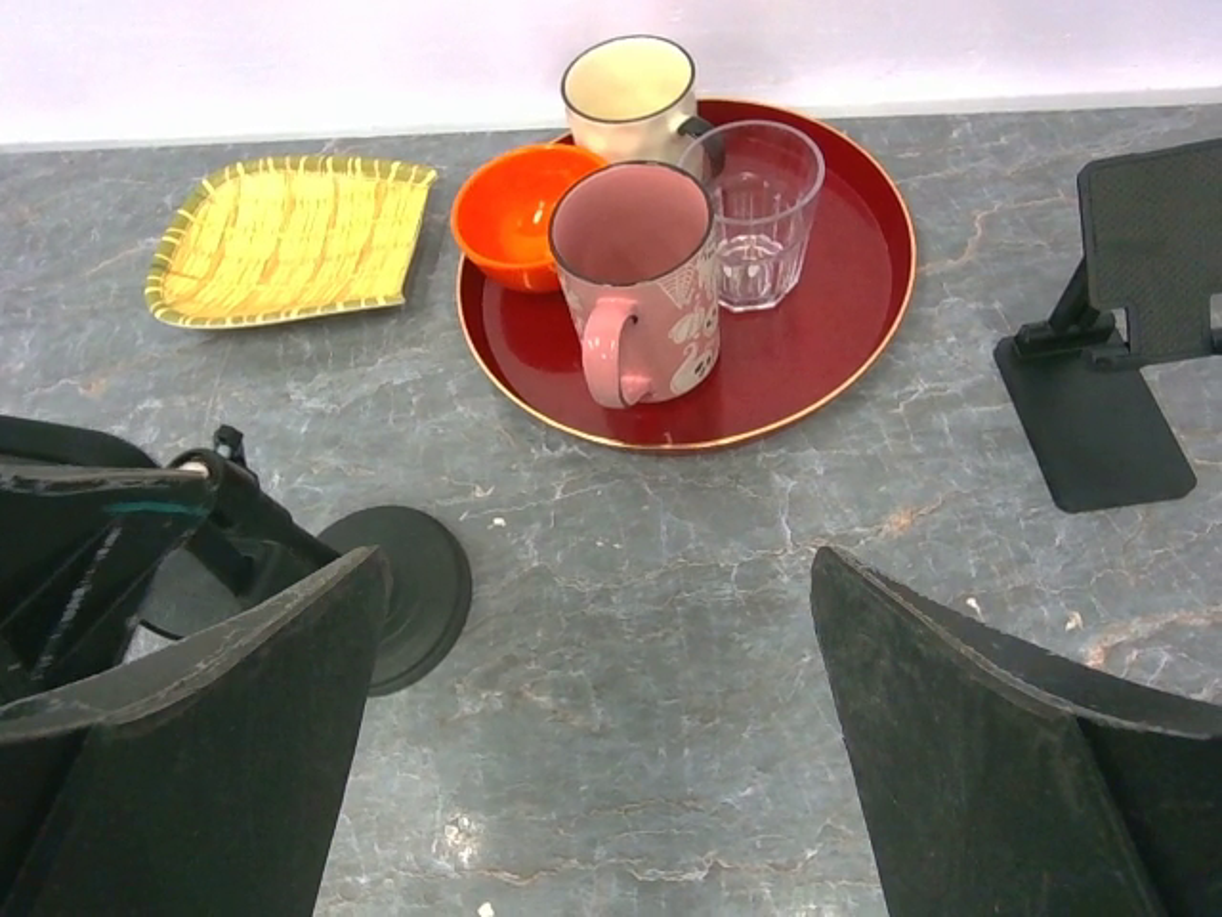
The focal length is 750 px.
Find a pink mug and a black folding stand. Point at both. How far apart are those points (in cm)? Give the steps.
Pink mug: at (634, 247), depth ≈ 43.7 cm
Black folding stand: at (1104, 447), depth ≈ 40.7 cm
Gap in the image plane ≈ 28.3 cm
Depth gap = 43.7 - 40.7 = 3.0 cm
Distance = sqrt(gap in the image plane^2 + depth gap^2) = sqrt(28.3^2 + 3.0^2) = 28.5 cm
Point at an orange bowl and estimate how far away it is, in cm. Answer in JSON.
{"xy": [506, 201], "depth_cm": 51.6}
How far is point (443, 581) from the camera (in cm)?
42.6
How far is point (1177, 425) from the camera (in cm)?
41.3
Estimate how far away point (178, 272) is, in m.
0.567
